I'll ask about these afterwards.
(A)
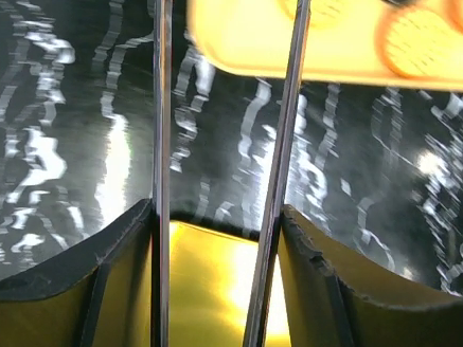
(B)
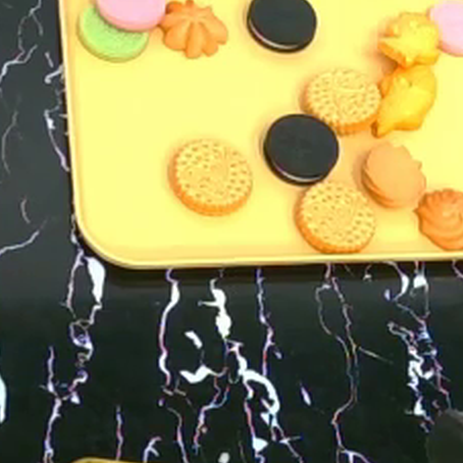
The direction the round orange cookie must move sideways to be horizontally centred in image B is left.
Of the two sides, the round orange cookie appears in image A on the right.
